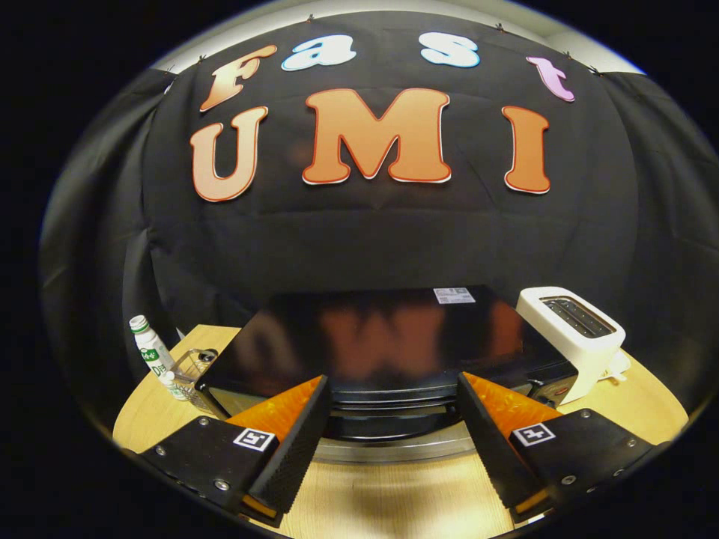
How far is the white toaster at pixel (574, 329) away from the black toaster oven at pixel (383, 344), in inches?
Just about 10.3 inches.

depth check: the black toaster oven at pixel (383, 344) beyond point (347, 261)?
Nope

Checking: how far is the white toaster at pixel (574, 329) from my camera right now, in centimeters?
Looks like 22.1 centimeters.

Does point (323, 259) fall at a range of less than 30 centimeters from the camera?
Nope

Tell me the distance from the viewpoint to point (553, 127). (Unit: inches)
It's roughly 17.0 inches from the lens.

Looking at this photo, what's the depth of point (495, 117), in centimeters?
45.2 centimeters or so.

